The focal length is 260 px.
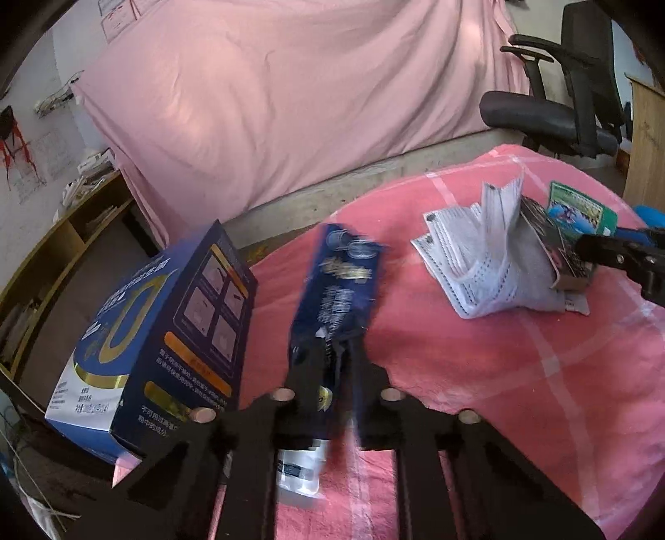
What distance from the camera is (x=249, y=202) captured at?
40.72 inches

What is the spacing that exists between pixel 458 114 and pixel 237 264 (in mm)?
1088

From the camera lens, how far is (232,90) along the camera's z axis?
0.72m

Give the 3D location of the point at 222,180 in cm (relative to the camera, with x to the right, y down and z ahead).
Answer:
(-47.0, -42.2, 94.6)

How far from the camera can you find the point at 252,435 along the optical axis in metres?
0.06

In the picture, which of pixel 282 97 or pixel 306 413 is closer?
pixel 306 413

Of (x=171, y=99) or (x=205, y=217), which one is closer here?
(x=171, y=99)

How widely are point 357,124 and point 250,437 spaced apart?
3.412 feet

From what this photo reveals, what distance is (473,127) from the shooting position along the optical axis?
2.753 ft

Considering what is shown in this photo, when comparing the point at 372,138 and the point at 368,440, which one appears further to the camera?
the point at 372,138

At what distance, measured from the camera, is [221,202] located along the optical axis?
39.60 inches

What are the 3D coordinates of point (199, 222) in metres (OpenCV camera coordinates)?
(-0.619, -0.269, 1.039)

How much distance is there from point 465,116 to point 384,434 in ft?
3.86

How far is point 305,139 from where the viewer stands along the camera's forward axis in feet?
2.92

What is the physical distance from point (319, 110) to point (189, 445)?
1.03 meters

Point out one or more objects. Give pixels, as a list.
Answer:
- crumpled grey-white face mask [486, 258]

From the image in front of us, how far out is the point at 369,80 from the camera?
2.415 feet

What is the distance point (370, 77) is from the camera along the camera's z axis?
0.73 meters
